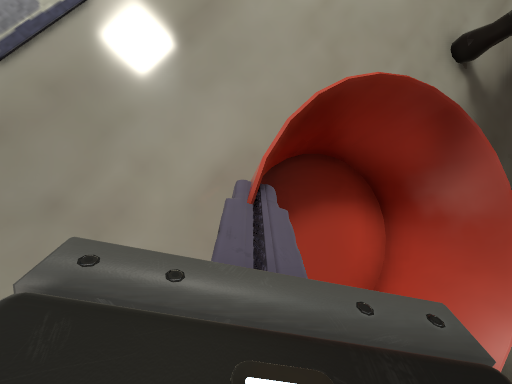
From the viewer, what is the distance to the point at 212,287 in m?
0.065

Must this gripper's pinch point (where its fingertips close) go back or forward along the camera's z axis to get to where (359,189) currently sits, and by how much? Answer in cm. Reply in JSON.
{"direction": "forward", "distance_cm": 13.5}

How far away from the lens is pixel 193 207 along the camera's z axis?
31.2cm

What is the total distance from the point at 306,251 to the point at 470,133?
0.184 metres

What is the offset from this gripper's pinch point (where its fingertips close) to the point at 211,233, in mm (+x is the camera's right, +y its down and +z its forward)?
(-51, 45, 131)

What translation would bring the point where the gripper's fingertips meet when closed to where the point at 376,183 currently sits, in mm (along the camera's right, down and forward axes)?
(148, -14, 133)

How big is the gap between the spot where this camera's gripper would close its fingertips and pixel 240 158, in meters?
0.158

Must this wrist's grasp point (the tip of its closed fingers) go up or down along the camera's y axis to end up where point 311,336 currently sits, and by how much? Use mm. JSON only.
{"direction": "down", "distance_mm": 28}

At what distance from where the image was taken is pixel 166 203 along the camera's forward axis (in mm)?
303

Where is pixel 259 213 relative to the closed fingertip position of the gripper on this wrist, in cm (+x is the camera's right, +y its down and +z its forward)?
(0.5, 0.8, -4.1)

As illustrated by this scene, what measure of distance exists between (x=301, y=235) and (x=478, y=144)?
0.179 m

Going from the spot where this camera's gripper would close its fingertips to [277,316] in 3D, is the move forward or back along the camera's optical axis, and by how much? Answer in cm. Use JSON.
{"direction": "back", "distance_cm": 12.5}

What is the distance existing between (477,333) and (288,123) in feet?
0.819

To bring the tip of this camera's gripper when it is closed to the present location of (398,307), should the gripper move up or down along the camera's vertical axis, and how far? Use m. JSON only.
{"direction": "down", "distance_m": 0.028}

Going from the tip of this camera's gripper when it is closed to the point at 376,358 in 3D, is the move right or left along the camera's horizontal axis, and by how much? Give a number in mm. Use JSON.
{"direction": "right", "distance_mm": 28}

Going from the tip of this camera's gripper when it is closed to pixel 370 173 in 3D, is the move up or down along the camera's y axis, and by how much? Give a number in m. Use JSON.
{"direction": "up", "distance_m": 0.026}

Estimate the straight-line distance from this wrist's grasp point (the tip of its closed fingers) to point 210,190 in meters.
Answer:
0.145

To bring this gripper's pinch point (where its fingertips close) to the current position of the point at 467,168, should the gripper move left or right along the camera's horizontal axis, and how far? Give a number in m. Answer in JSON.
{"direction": "right", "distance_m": 0.200}

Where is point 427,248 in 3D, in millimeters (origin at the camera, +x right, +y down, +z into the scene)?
(188, 62, 289)

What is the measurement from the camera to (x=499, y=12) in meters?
0.542
